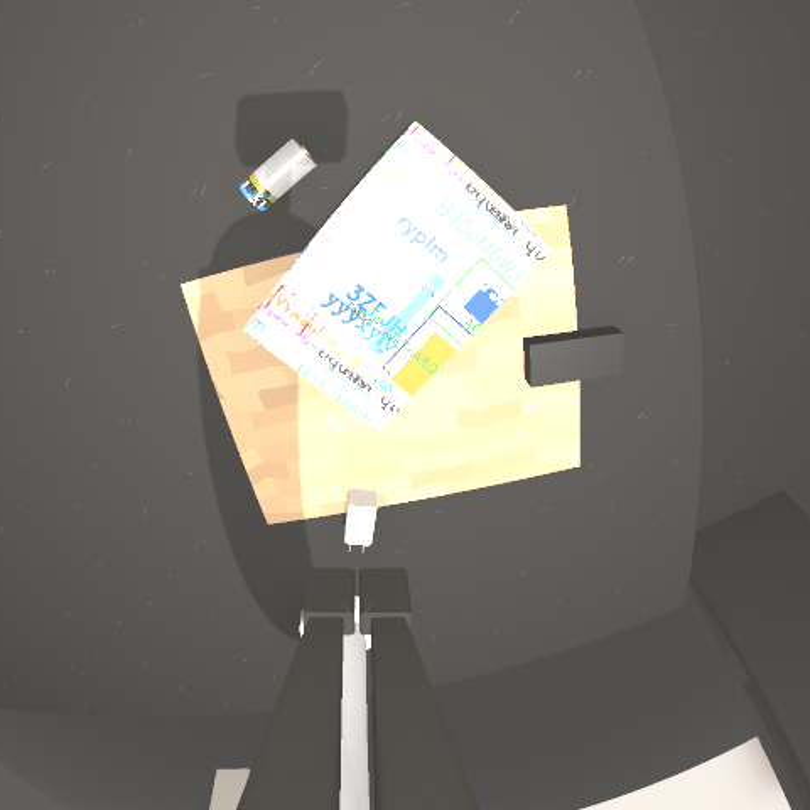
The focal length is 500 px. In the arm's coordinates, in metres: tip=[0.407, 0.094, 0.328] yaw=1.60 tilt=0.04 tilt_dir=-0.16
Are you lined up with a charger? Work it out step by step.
Charger: pixel (360, 517)
Going straight down, the gripper lands at: (361, 301)
Gap right in the picture ≈ 0.001 m
Gap up in the picture ≈ -0.186 m
Picture right, in the arm's axes = (cos(yaw), sin(yaw)) = (cos(1.60), sin(1.60)) = (-0.029, 1.000)
Picture up, in the arm's axes = (-sin(yaw), cos(yaw)) = (-1.000, -0.029)
Move = gap right × picture right + gap up × picture up = 0.001 × (-0.029, 1.000) + (-0.186) × (-1.000, -0.029) = (0.186, 0.006) m
Target = tip + move = (0.407, 0.094) + (0.186, 0.006) = (0.593, 0.100) m
Length of the move = √(0.186² + 0.006²) = 0.186 m
Lined up (within 0.02 m)? 0.186 ≥ 0.02, so no
